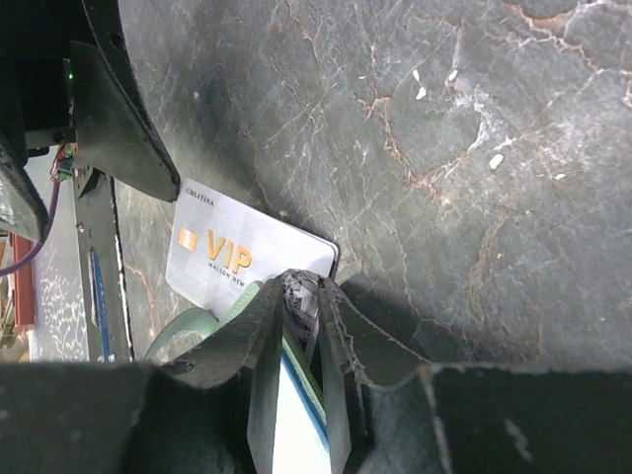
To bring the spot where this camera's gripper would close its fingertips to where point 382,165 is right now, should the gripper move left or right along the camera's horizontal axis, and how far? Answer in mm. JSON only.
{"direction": "right", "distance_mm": 26}

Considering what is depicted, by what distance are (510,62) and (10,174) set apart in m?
0.16

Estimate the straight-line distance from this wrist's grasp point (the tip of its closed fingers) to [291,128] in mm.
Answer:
64

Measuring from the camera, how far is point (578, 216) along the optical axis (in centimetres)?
9.4

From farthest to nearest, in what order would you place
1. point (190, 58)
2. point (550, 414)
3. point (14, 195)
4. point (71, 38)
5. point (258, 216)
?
point (190, 58)
point (71, 38)
point (258, 216)
point (14, 195)
point (550, 414)

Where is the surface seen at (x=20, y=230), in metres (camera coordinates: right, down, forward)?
(-0.104, -0.002, 0.146)

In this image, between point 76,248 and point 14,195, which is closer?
point 14,195

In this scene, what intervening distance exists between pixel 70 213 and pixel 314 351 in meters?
0.41

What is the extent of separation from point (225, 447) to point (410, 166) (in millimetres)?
95

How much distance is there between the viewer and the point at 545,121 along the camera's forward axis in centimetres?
9.9

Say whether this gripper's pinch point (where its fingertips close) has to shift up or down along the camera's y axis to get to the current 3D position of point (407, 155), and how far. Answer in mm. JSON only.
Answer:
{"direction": "up", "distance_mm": 42}

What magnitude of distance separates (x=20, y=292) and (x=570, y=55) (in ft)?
2.65

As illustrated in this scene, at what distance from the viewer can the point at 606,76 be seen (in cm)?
9.0

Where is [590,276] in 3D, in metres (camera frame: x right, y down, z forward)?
(0.059, 0.009, 0.092)

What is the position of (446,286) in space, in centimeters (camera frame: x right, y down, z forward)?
(3.6, 1.4, 11.9)

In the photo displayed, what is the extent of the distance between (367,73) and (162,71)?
18.3cm

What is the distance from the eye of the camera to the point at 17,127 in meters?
0.19

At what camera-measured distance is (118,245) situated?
1.137ft

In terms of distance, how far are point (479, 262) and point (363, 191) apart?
0.05 meters

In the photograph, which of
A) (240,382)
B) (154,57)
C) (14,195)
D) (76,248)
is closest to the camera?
(240,382)

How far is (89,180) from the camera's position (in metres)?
0.38

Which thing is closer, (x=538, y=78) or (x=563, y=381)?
(x=563, y=381)

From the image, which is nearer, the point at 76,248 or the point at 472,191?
the point at 472,191

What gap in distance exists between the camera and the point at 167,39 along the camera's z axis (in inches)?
10.44

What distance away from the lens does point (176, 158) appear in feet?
0.84

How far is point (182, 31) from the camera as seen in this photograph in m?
0.25

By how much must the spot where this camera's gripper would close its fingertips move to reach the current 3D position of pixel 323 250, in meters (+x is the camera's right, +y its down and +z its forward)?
(0.008, -0.012, 0.005)
